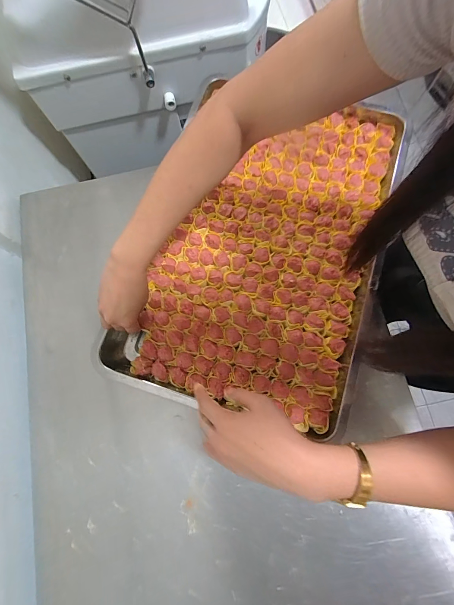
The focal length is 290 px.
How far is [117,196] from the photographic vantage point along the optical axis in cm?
55.5

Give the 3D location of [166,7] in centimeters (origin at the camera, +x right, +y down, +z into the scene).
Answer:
(-10.0, -48.7, 48.1)

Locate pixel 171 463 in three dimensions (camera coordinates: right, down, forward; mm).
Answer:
(-85, 246, 446)

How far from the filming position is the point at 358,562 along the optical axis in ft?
1.344

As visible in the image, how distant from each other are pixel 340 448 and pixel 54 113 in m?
0.796

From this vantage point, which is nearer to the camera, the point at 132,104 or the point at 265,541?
the point at 265,541

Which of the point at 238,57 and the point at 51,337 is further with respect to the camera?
the point at 238,57

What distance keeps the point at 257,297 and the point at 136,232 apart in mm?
213

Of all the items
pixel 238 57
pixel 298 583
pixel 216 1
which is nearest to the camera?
pixel 298 583

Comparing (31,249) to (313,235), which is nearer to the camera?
(313,235)

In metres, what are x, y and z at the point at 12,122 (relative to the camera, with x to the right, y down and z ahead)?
(-0.455, -0.382, 0.620)

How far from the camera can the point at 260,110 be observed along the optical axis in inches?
11.00

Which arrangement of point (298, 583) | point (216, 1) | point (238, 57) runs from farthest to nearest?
1. point (238, 57)
2. point (216, 1)
3. point (298, 583)

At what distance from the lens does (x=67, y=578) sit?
41.0 centimetres

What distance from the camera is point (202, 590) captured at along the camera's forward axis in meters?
0.405

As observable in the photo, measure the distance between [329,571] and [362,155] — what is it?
2.142 ft

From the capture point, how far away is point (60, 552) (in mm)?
420

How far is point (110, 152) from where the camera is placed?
0.755 meters

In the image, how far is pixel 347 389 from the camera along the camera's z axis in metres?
0.412

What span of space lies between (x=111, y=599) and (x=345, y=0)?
706 millimetres

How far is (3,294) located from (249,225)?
0.458 meters

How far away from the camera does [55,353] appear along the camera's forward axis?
0.504 m

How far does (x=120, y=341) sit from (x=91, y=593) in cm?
35.0
